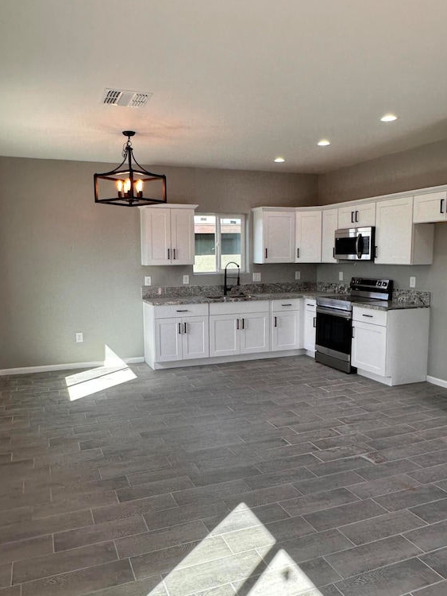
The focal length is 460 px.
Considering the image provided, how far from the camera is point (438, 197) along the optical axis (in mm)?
4678

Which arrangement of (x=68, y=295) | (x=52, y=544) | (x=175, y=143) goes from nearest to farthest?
(x=52, y=544) < (x=175, y=143) < (x=68, y=295)

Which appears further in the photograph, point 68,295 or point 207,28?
point 68,295

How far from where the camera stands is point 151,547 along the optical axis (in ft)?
7.75

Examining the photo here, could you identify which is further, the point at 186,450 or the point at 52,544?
the point at 186,450

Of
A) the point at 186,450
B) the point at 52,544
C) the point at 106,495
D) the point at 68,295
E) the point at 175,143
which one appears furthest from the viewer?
the point at 68,295

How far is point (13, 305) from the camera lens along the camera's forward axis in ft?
18.7

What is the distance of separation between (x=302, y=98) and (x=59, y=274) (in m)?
3.75

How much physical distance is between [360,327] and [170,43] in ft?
12.5

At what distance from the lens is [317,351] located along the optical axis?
20.5 ft

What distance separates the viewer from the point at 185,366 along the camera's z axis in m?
6.06

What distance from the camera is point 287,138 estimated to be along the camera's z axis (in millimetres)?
4886

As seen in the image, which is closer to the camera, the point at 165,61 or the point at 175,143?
the point at 165,61

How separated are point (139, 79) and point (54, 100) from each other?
84 centimetres

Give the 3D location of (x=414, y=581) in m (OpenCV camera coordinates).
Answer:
(0.88, 1.31, 2.11)

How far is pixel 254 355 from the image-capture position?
254 inches

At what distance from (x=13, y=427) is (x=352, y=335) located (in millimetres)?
3792

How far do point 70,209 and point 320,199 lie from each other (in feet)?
12.2

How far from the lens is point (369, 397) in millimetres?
4780

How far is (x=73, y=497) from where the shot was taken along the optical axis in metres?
2.85

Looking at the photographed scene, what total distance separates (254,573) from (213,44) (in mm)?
2796

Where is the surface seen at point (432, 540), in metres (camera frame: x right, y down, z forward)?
(1.10, 1.28, 2.41)

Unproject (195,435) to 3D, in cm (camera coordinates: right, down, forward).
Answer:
(-23, 115, 382)
